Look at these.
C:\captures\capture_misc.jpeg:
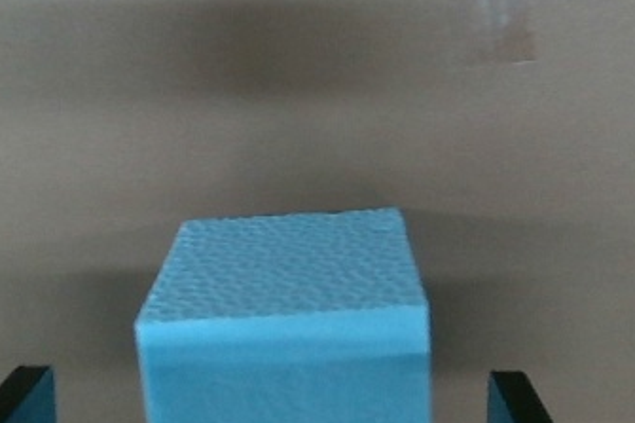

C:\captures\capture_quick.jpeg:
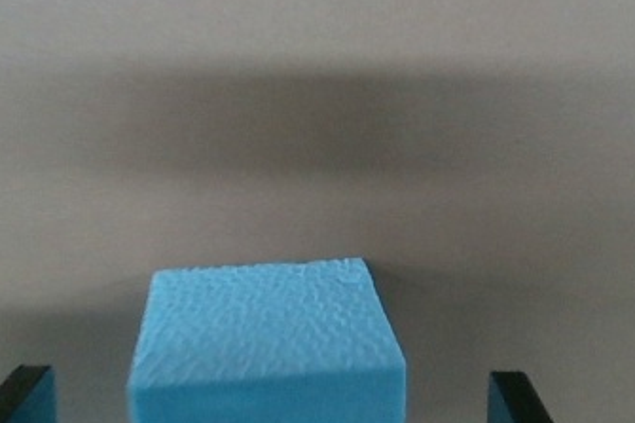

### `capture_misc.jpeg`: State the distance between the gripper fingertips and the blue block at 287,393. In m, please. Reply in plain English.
It's 0.02 metres.

